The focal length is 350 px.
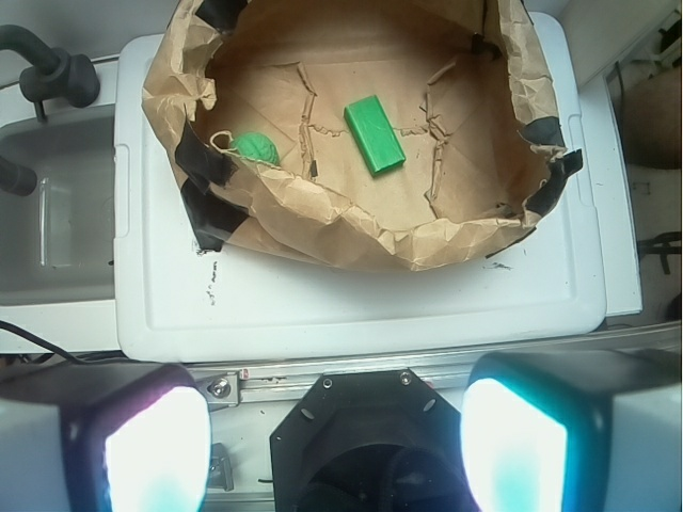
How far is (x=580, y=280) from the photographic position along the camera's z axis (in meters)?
0.288

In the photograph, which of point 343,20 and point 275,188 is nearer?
point 275,188

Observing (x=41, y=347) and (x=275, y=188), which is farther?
(x=41, y=347)

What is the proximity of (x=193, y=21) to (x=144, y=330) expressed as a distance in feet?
0.764

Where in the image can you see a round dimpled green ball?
(256, 148)

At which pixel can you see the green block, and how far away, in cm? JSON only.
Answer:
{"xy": [375, 134], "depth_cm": 28.7}

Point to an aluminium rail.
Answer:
(427, 374)

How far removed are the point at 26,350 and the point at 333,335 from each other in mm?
288

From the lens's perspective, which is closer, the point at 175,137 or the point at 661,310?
the point at 175,137

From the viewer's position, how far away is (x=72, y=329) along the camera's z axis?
0.308m

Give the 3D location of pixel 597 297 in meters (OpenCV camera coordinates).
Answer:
(0.233, 0.031, 0.286)

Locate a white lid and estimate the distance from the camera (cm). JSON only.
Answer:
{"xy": [352, 303], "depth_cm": 29.0}

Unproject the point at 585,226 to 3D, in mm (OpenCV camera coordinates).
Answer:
(225, -30, 290)

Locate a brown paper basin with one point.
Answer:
(352, 229)

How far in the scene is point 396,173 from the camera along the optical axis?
0.294 meters

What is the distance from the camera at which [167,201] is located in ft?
0.985

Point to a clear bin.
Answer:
[53,224]

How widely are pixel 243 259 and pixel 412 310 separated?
0.146 metres

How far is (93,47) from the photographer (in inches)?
12.64

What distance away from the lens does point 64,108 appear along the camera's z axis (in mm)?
325

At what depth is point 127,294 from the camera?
0.295 m

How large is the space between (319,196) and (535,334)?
22.7 centimetres

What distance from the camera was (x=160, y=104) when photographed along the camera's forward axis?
0.646 ft
